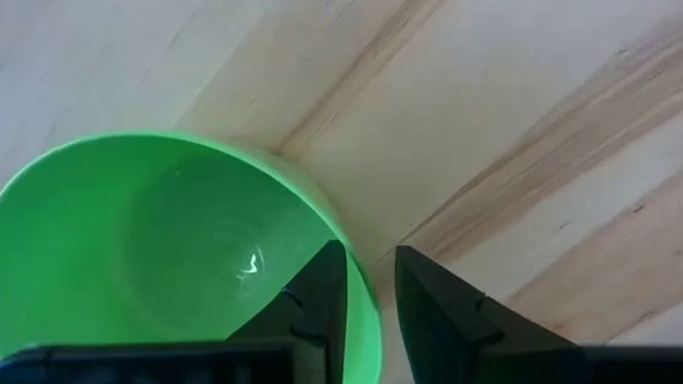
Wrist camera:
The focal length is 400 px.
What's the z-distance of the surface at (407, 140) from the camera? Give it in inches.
5.3

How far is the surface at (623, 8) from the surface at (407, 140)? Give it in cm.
7.3

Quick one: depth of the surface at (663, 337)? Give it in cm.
15.0

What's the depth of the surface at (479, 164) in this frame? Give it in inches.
5.3

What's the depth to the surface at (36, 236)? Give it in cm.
11.8

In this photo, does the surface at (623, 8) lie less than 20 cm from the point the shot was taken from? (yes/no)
Yes.

